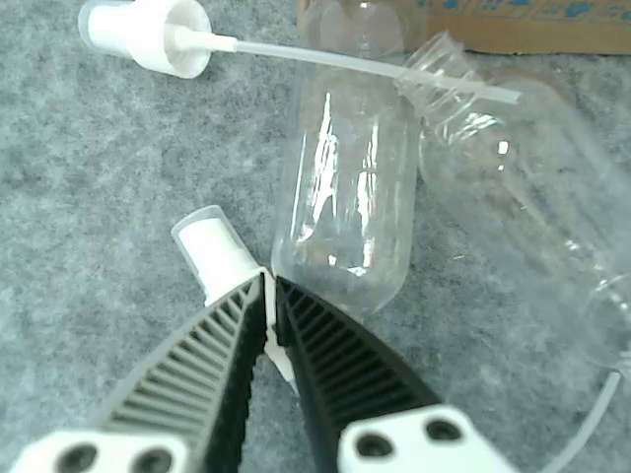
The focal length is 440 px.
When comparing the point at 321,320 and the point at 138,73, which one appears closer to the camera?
the point at 321,320

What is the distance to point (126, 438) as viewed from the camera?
74mm

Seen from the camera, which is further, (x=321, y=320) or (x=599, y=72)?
(x=599, y=72)

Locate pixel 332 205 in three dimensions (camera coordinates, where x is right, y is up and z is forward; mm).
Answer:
(6, 11, 142)

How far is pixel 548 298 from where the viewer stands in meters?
0.15

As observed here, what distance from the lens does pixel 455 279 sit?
0.15m

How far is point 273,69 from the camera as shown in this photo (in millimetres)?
165

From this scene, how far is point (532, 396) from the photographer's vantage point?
0.474ft

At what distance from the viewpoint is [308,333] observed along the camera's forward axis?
0.357 feet

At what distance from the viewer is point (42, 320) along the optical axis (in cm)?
14.9

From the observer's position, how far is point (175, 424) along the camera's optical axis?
0.08 m

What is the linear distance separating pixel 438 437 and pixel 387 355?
2.4cm

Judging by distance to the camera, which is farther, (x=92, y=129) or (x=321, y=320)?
(x=92, y=129)

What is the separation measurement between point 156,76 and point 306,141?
0.06 metres

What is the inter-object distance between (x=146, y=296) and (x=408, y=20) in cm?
13.1

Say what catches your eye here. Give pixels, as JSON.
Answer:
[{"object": "clear bottle", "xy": [346, 197]}]

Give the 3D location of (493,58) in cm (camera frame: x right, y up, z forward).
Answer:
(6.7, 6.8, 16.8)

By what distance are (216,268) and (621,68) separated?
0.530 ft
